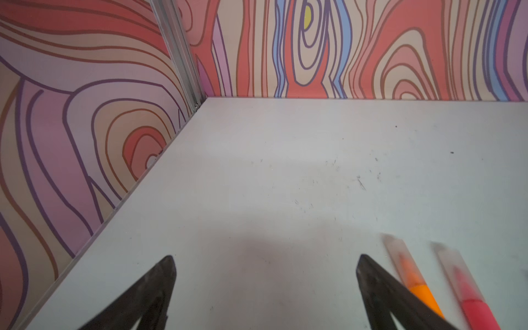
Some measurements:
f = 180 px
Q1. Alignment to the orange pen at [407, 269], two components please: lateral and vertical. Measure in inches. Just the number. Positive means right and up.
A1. [4.9, -2.4]

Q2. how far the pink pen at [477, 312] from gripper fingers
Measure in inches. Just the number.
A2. 6.8

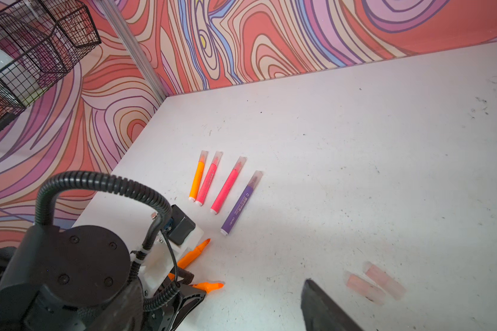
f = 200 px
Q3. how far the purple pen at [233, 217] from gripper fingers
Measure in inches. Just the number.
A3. 10.8

